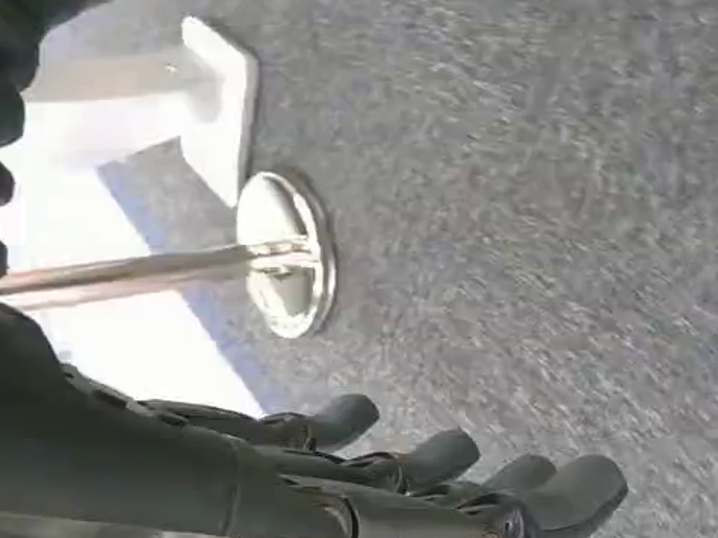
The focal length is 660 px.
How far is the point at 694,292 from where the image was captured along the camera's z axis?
2.101ft

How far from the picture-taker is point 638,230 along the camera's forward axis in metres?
0.687

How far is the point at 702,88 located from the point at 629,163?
108mm

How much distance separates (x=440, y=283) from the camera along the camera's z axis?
969 mm

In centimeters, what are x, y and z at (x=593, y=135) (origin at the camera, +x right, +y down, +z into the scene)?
(26.5, -15.2, 71.8)

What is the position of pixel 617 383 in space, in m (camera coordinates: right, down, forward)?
(0.305, 0.135, 0.734)

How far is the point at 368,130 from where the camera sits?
1.058m

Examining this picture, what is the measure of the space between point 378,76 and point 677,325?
1.927 feet

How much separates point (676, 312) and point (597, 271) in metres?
0.106

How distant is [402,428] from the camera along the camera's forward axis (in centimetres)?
110.4

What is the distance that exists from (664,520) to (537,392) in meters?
0.220

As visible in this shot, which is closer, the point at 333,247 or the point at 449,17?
the point at 449,17

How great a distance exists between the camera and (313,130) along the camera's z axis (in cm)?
118.1

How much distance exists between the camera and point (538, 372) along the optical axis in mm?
834

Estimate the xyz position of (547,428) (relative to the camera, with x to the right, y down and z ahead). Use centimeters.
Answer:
(25.0, 21.1, 83.3)

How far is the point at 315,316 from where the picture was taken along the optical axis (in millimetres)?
1259

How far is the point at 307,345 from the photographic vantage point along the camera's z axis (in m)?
1.326

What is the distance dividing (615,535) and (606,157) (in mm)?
462

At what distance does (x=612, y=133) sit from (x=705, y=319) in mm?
225

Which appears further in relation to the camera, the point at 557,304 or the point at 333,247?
the point at 333,247

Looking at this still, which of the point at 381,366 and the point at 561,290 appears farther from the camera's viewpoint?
the point at 381,366
